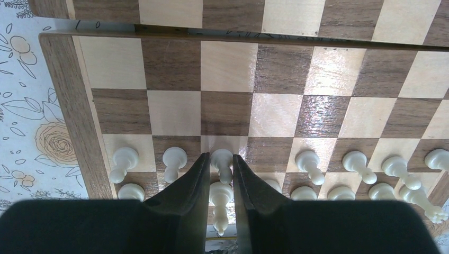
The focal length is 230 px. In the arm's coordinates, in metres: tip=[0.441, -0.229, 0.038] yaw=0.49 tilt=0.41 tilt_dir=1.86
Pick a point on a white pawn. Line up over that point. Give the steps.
White pawn: pixel (222, 168)
Going straight down, the gripper lands at: (222, 157)
Error right in the image: about 0.000 m
Error up in the image: about -0.006 m
Image right, in the arm's axes = (cos(yaw), sin(yaw)) = (cos(0.49), sin(0.49)) = (0.882, 0.471)
Image up, in the arm's axes = (-sin(yaw), cos(yaw)) = (-0.471, 0.882)
Move = error right * image right + error up * image up = 0.000 * (0.882, 0.471) + (-0.006) * (-0.471, 0.882) = (0.003, -0.005) m
New position = tip + move = (0.441, -0.229) + (0.003, -0.005) = (0.444, -0.234) m
Length of the move = sqrt(0.003^2 + (-0.005)^2) = 0.006 m
Lined up before the move (within 0.02 m)? 0.006 < 0.02, so yes
